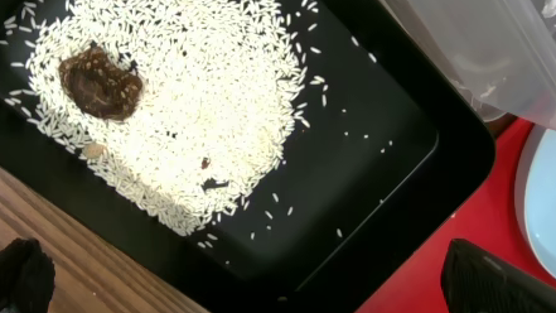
- From the camera's view, to reach the black tray located at [285, 283], which way must the brown scrap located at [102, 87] travel horizontally?
- Right.
- As the frame is displayed, does the brown scrap sit down or up from the black tray located at [285, 283]?
- Up.
- Is the 54 millimetres finger gap too small to fit the brown scrap?
- No.
